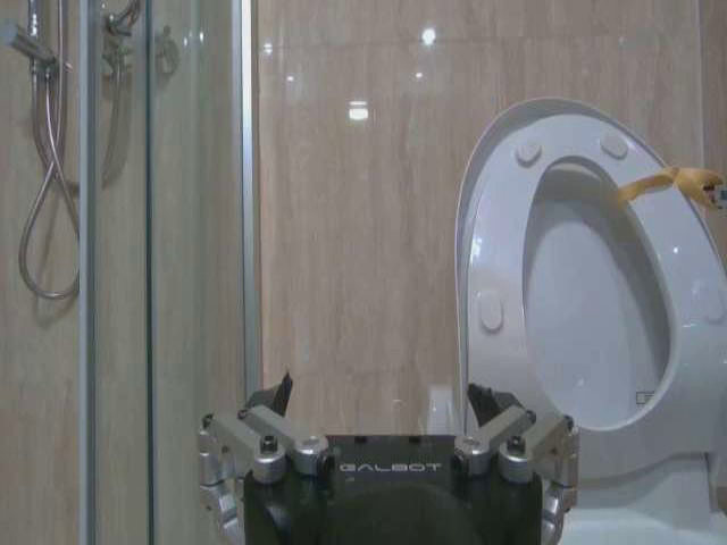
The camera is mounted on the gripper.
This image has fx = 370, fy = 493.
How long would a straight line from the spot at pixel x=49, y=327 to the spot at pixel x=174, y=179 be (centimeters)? roughly 54.3cm
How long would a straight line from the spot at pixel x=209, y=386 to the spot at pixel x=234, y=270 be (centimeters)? roughly 19.2cm
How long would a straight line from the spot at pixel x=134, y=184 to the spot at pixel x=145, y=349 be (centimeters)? roughly 15.4cm
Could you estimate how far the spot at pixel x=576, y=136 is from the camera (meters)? Somewhere near 0.569m.
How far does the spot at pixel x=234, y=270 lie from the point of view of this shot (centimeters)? Estimated at 77.1cm.
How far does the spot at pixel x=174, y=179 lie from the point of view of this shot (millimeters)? The depth is 535mm.
